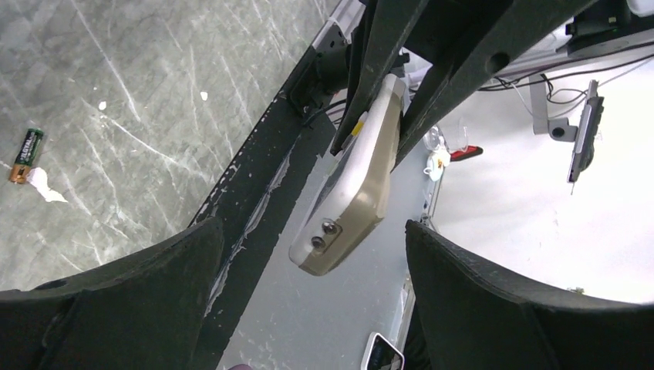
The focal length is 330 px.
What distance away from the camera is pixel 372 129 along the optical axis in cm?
12.7

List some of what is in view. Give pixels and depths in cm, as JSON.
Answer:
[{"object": "remote control", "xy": [362, 177], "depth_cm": 10.2}]

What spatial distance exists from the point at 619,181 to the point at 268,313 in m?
1.113

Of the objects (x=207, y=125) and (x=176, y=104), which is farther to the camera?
(x=207, y=125)

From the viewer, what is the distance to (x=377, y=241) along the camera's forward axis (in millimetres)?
665

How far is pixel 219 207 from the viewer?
386 millimetres

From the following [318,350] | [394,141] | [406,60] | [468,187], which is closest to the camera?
[394,141]

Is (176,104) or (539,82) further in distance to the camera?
(539,82)

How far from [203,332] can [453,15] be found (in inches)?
14.45

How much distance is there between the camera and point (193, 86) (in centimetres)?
36.7

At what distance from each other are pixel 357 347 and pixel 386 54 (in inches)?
22.12

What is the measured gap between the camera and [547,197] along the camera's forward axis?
43.04 inches

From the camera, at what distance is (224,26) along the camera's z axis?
0.403 m

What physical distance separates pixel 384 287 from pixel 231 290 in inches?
14.92

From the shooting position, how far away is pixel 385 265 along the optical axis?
27.03 inches

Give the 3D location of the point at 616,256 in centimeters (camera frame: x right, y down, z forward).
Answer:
(101.5, 24.2, 115.1)

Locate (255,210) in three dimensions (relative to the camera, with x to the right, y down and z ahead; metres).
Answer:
(-0.090, 0.029, 0.424)

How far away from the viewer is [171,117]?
346mm
